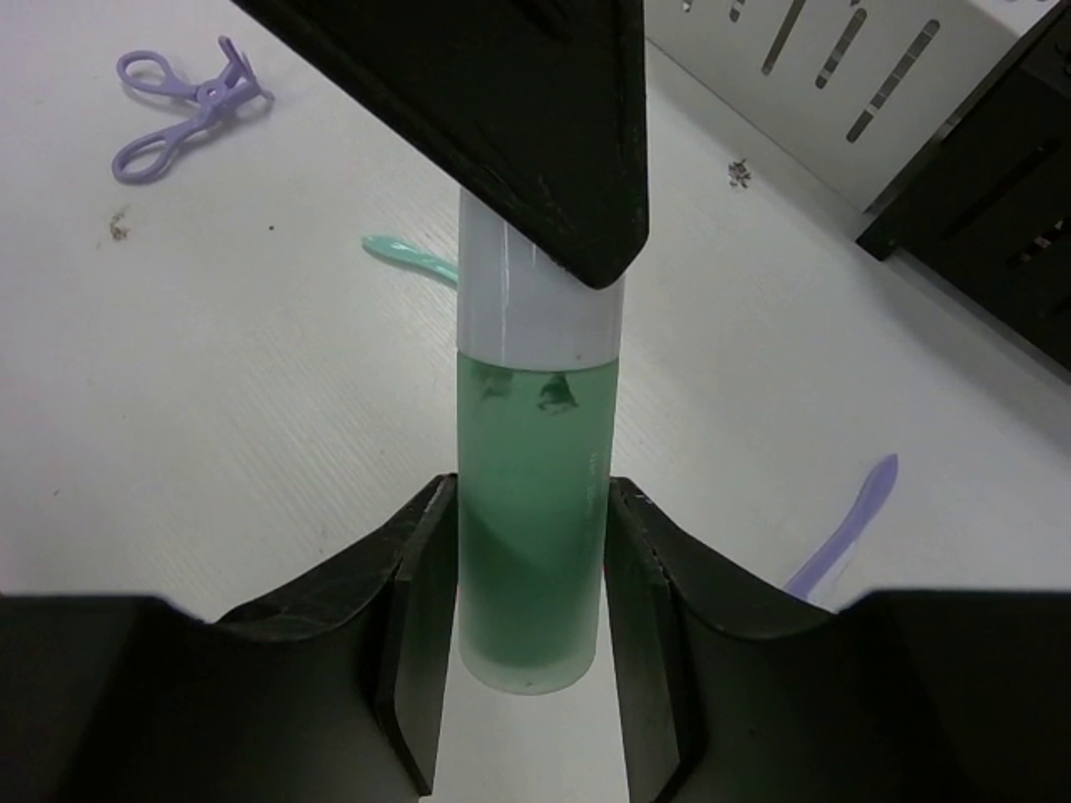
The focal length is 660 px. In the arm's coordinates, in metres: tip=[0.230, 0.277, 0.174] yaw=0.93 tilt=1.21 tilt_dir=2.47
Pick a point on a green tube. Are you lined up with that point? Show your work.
Green tube: at (532, 427)
Spot straight below the gripper: (529, 491)
Error right in the picture ~ -0.001 m
Error up in the picture ~ 0.004 m
Picture right, in the arm's axes = (cos(yaw), sin(yaw)) = (cos(0.93), sin(0.93)) = (0.598, 0.802)
Picture up, in the arm's axes = (-sin(yaw), cos(yaw)) = (-0.802, 0.598)
Move = error right * picture right + error up * picture up = -0.001 * (0.598, 0.802) + 0.004 * (-0.802, 0.598) = (-0.004, 0.002) m
New position = tip + move = (0.230, 0.277) + (-0.004, 0.002) = (0.226, 0.279) m
Length of the move = sqrt((-0.004)**2 + 0.002**2) = 0.004 m
Lined up (within 0.02 m)? 0.004 < 0.02, so yes
